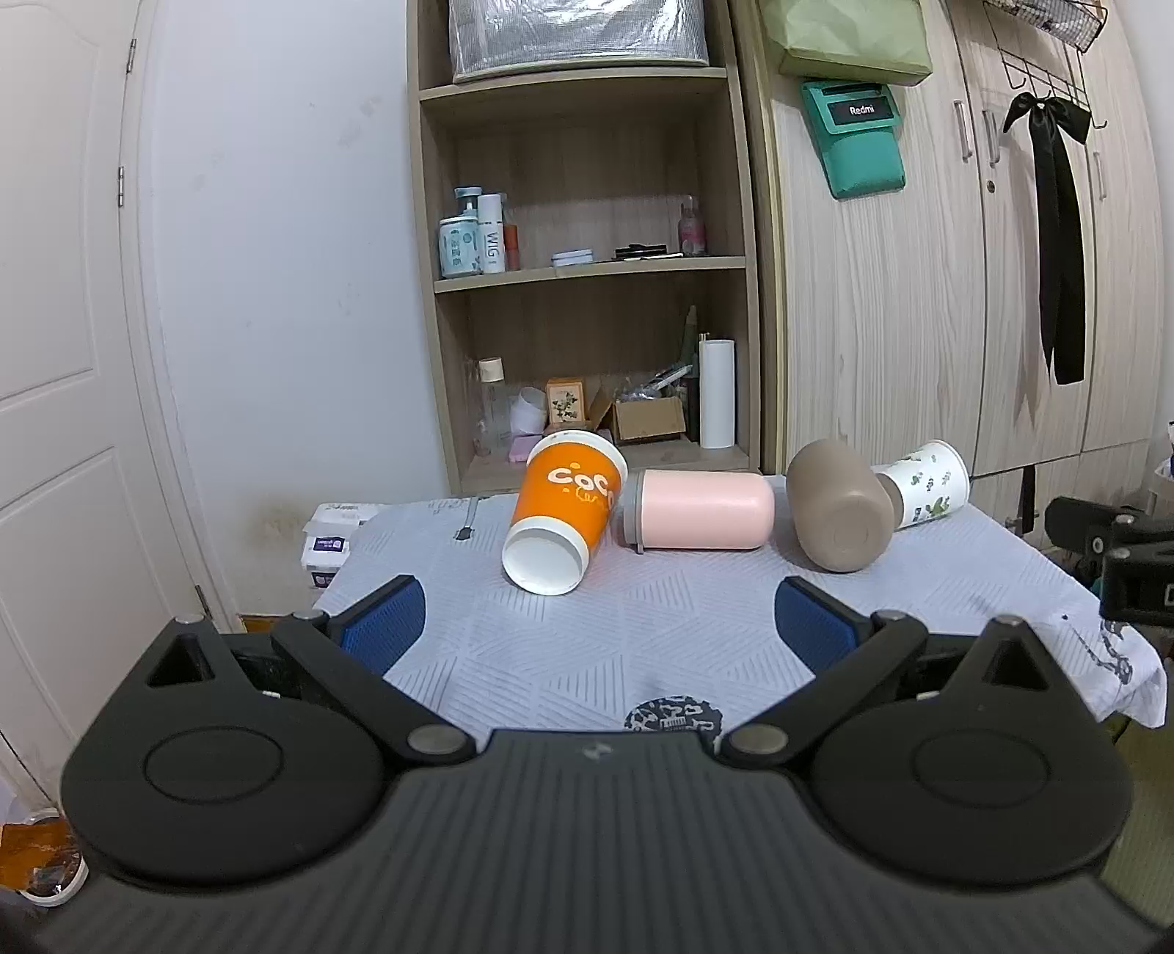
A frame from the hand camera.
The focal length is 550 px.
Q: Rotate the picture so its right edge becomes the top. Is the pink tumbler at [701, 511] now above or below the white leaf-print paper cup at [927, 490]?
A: below
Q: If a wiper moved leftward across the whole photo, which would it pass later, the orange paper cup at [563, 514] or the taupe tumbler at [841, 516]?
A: the orange paper cup
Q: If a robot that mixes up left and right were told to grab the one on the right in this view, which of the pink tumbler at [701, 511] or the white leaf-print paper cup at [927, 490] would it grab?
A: the pink tumbler
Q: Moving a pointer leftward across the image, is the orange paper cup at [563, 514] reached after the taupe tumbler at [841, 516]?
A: yes
